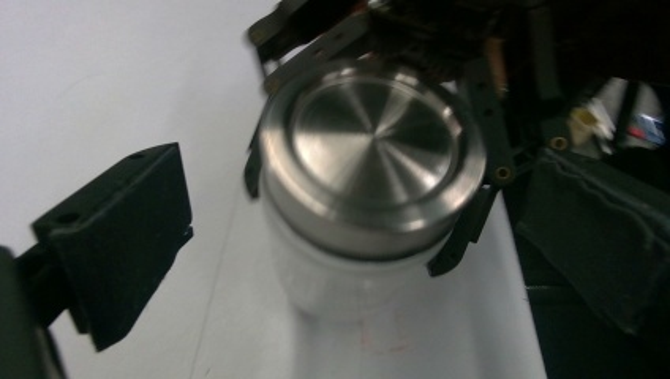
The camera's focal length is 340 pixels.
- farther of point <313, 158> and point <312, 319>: Point <312, 319>.
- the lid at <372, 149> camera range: 0.104 m.
